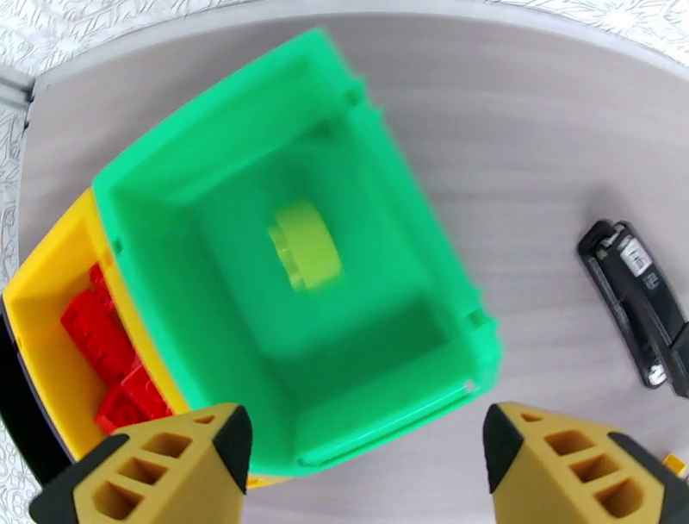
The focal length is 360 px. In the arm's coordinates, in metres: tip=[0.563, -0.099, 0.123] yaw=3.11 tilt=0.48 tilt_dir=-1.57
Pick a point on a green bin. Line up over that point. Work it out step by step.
Green bin: pixel (197, 293)
Spot straight below the gripper: (359, 347)
Gap right in the picture ~ -0.079 m
Gap up in the picture ~ 0.033 m
Picture right, in the arm's axes = (cos(yaw), sin(yaw)) = (cos(3.11), sin(3.11)) = (-1.000, 0.032)
Picture up, in the arm's axes = (-sin(yaw), cos(yaw)) = (-0.032, -1.000)
Move = gap right * picture right + gap up * picture up = -0.079 * (-1.000, 0.032) + 0.033 * (-0.032, -1.000) = (0.078, -0.036) m
Target = tip + move = (0.563, -0.099) + (0.078, -0.036) = (0.641, -0.135) m
Length of the move = sqrt(0.078**2 + (-0.036)**2) = 0.086 m
Already lined up (within 0.02 m)? 0.086 >= 0.02, so no
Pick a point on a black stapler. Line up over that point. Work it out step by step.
Black stapler: pixel (632, 302)
Spot straight below the gripper: (359, 347)
Gap right in the picture ~ 0.166 m
Gap up in the picture ~ 0.023 m
Picture right, in the arm's axes = (cos(yaw), sin(yaw)) = (cos(3.11), sin(3.11)) = (-1.000, 0.032)
Picture up, in the arm's axes = (-sin(yaw), cos(yaw)) = (-0.032, -1.000)
Move = gap right * picture right + gap up * picture up = 0.166 * (-1.000, 0.032) + 0.023 * (-0.032, -1.000) = (-0.167, -0.018) m
Target = tip + move = (0.563, -0.099) + (-0.167, -0.018) = (0.396, -0.117) m
Length of the move = sqrt((-0.167)**2 + (-0.018)**2) = 0.168 m
Already lined up (within 0.02 m)? 0.168 >= 0.02, so no
